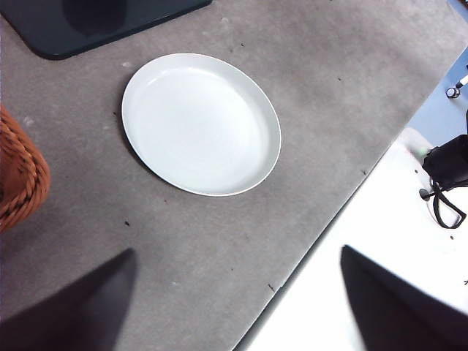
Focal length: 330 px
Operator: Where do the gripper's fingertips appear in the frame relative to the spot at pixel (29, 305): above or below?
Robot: above
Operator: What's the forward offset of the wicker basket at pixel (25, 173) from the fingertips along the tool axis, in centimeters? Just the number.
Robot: 12.6
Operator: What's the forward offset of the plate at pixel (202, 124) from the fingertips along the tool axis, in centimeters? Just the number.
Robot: 28.3
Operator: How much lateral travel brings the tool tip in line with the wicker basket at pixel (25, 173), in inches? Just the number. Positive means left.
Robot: 6.3
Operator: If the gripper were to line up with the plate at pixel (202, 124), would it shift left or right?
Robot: left
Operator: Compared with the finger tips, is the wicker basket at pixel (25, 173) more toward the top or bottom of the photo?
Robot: top
